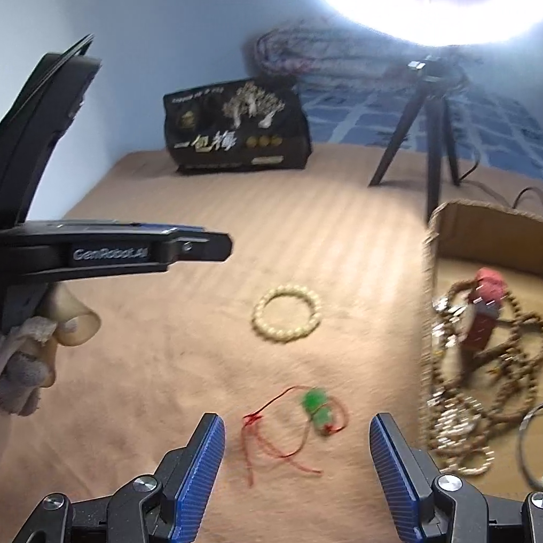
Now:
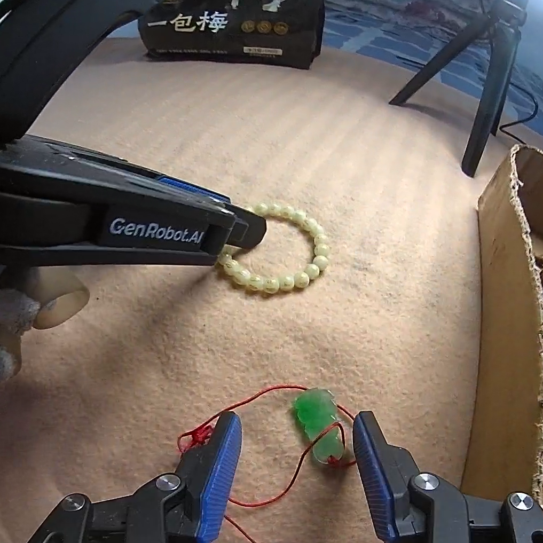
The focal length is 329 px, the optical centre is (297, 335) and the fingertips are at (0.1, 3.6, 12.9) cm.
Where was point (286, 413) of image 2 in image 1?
[300, 404]
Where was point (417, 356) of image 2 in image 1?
[381, 364]
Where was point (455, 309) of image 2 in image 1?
[409, 331]
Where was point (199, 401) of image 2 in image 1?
[249, 402]
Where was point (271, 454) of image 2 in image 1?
[291, 427]
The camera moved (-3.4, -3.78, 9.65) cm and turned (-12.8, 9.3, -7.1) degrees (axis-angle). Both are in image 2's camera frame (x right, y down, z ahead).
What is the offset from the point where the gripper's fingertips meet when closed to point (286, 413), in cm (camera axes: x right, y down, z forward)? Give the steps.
Match in image 1: (300, 404)
Lens distortion: small
Without the rotation = (300, 404) rotated by (12.8, -9.3, 7.1) degrees = (243, 326)
Parallax in y = 326 − 413 = -87 px
Pixels from centre = 326 − 335 = -9 px
Depth = (focal length × move down − pixels from centre × move ahead) ÷ parallax = (329 × (-3.78) − (-9) × 9.65) ÷ (-87) = (-1243.62 − (-86.85)) ÷ (-87) = -1156.77 ÷ (-87) = 13.3 cm
Right of the camera = (x − centre x) × depth ÷ focal length = (286 − 297) × 13.3 ÷ 329 = -0.4 cm
Down from the camera = (y − centre y) × depth ÷ focal length = (413 − 335) × 13.3 ÷ 329 = 3.2 cm
From the fingertips = (right, down, depth) − fingertips = (-0.4, 3.2, 13.3) − (0.1, 3.6, 12.9) = (-0.5, -0.4, 0.4) cm
Would closing now pinch that exact spot? yes
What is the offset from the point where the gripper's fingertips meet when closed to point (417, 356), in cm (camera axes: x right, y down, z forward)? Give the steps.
Match in image 1: (381, 364)
Lens distortion: small
Without the rotation = (381, 364) rotated by (12.8, -9.3, 7.1) degrees = (326, 297)
Parallax in x = 326 − 417 = -91 px
Pixels from centre = 326 − 297 = 29 px
Depth = (focal length × move right − pixels from centre × move ahead) ÷ parallax = (329 × (-3.4) − 29 × 9.65) ÷ (-91) = (-1118.6 − 279.85) ÷ (-91) = -1398.45 ÷ (-91) = 15.4 cm
Right of the camera ≈ 5.9 cm
Down from the camera ≈ 1.1 cm
From the fingertips = (right, down, depth) − fingertips = (5.9, 1.1, 15.4) − (0.1, 3.6, 12.9) = (5.8, -2.5, 2.5) cm
Would closing now pinch that exact spot? no
